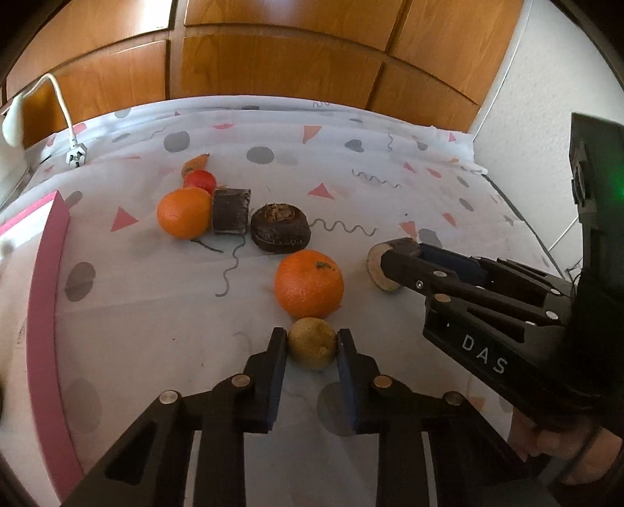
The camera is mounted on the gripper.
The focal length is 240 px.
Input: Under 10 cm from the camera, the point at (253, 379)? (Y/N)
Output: Y
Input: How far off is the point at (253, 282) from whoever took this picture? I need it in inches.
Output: That's 5.7 in.
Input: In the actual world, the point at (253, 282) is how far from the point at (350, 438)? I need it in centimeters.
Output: That's roughly 10.6 cm.
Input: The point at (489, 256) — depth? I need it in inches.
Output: Estimated at 9.4 in.
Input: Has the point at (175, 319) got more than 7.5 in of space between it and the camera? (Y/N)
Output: N
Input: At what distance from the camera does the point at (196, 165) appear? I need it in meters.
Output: Roughly 0.188 m from the viewpoint.
